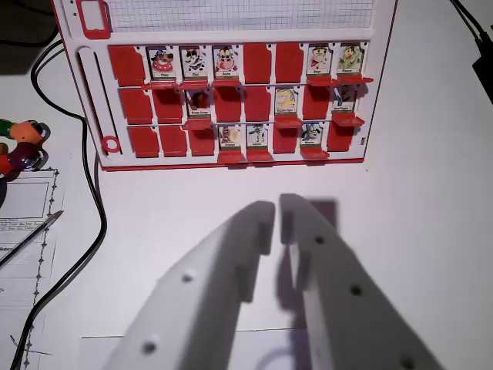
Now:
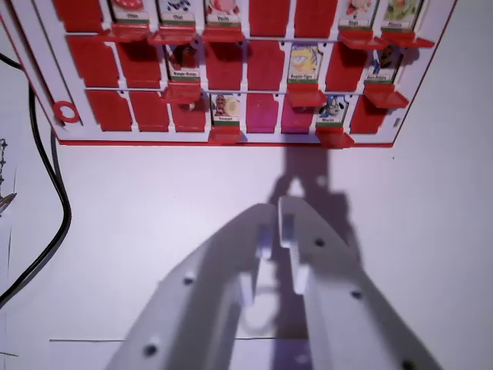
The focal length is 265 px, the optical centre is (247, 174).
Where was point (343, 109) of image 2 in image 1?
[319, 133]
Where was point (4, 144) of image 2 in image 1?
[56, 173]
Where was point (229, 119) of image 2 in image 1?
[233, 144]
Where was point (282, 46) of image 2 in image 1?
[268, 89]
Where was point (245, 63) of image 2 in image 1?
[243, 102]
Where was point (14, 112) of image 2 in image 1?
[66, 149]
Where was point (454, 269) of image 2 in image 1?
[433, 260]
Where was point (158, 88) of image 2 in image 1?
[180, 123]
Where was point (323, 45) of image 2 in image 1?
[297, 87]
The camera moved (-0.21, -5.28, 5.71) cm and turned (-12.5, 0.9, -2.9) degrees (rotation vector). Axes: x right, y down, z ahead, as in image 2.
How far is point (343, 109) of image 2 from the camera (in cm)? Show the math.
In image 1: (319, 133)
Lens distortion: small
Without the rotation = (319, 133) rotated by (12.5, -0.9, 2.9) degrees = (322, 75)
Parallax in y = 75 - 109 = -34 px
Pixels from centre = 75 - 174 = -99 px
Depth = (focal length · move down - pixels from centre · move ahead) / parallax = (265 · (-5.28) - (-99) · 5.71) / (-34) = (-1399.2 - (-565.29)) / (-34) = -833.91 / (-34) = 24.5 cm
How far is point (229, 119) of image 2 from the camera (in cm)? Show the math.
In image 1: (233, 144)
Lens distortion: small
Without the rotation = (233, 144) rotated by (12.5, -0.9, 2.9) degrees = (231, 82)
Parallax in y = 82 - 119 = -37 px
Pixels from centre = 82 - 174 = -92 px
Depth = (focal length · move down - pixels from centre · move ahead) / parallax = (265 · (-5.28) - (-92) · 5.71) / (-37) = (-1399.2 - (-525.32)) / (-37) = -873.88 / (-37) = 23.6 cm
